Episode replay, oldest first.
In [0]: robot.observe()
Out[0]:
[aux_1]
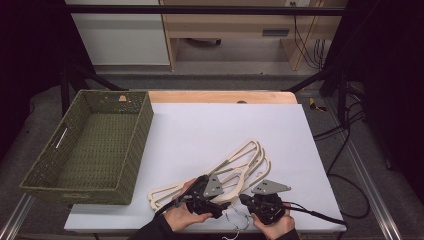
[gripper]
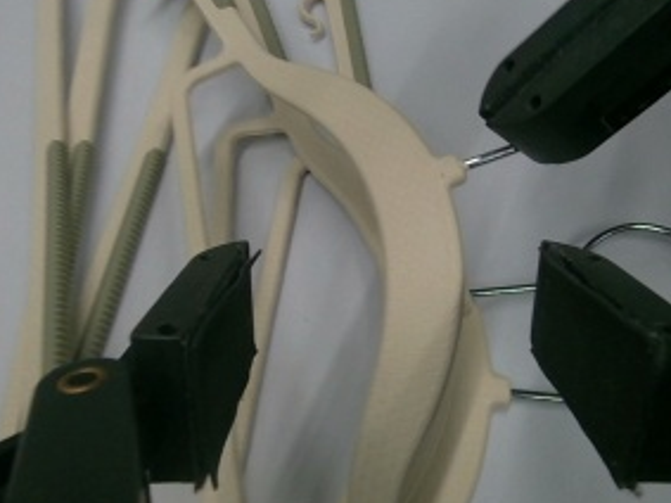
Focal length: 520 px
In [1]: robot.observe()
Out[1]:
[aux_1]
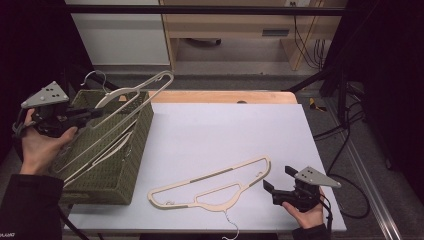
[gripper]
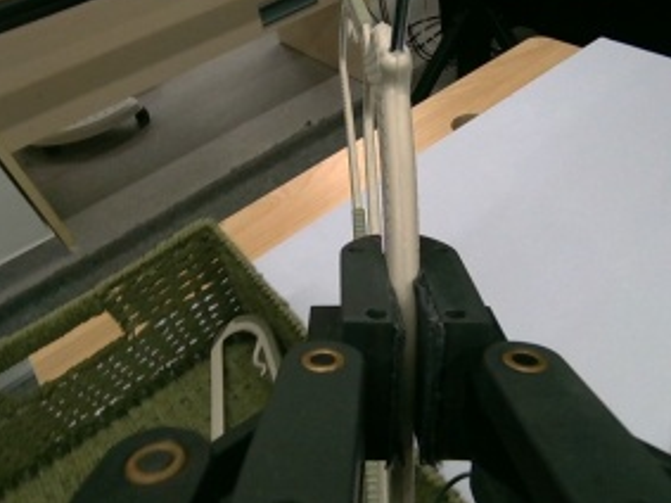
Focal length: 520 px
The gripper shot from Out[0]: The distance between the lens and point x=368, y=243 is 6 inches.
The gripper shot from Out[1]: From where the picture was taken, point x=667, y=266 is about 17 inches away.
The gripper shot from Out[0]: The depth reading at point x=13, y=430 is 6 inches.
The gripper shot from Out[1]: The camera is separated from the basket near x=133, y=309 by 14 inches.
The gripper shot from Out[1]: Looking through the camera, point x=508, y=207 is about 20 inches away.
